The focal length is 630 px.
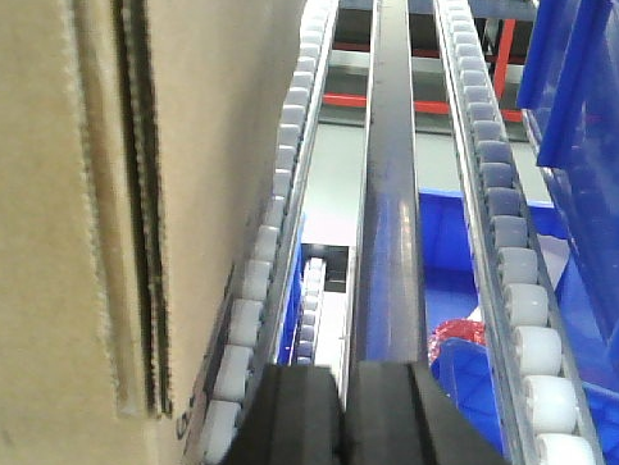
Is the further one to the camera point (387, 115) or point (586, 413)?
point (387, 115)

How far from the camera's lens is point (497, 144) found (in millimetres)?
520

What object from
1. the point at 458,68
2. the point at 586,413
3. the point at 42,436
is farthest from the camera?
the point at 458,68

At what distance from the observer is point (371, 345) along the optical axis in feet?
1.02

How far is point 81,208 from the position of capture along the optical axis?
135 millimetres

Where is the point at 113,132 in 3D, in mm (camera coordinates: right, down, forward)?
(-40, -20, 132)

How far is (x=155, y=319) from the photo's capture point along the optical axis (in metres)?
0.16

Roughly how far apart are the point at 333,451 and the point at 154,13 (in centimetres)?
9.7

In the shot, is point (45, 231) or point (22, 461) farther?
point (22, 461)

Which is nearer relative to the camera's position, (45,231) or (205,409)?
(45,231)

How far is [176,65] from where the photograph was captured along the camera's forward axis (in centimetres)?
15.5

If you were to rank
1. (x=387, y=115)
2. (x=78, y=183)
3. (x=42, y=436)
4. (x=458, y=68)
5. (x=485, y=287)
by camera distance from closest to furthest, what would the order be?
1. (x=78, y=183)
2. (x=42, y=436)
3. (x=485, y=287)
4. (x=387, y=115)
5. (x=458, y=68)

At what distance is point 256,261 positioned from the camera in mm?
423

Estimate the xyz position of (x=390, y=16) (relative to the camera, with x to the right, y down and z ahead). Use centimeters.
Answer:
(8.8, -23.7, 69.6)

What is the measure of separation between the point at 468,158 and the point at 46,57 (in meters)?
0.44

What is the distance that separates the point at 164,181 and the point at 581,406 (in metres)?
0.26

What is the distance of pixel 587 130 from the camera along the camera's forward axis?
41.1 centimetres

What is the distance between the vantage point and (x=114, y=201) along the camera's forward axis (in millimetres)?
138

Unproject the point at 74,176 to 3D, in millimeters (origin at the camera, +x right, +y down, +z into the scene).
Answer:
(-47, -11, 131)

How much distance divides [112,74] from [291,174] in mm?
381

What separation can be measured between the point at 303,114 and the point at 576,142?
0.788 feet

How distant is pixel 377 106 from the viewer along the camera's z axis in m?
0.54

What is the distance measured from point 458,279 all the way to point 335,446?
39.76 inches
